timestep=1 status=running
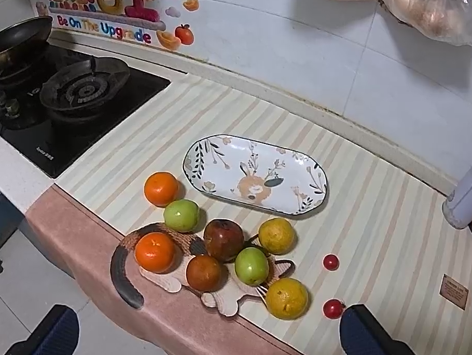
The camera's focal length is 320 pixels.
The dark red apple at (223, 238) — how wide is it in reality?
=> Approximately 6.7 cm.
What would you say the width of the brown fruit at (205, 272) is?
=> Approximately 6.1 cm.
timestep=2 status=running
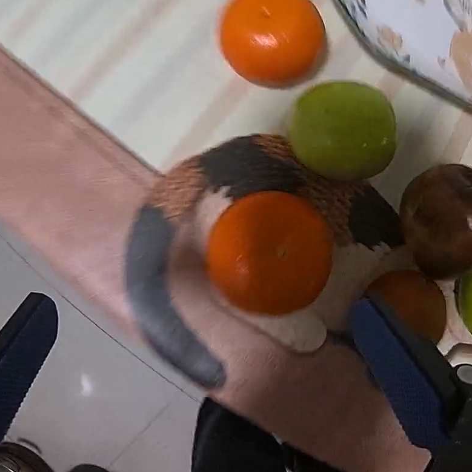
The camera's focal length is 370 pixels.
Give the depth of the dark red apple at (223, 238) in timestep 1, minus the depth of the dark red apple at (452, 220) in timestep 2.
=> 32.9 cm.
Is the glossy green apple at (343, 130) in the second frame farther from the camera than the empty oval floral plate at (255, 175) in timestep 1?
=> No.
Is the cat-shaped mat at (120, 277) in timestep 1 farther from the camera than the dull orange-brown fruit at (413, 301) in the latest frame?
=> Yes.
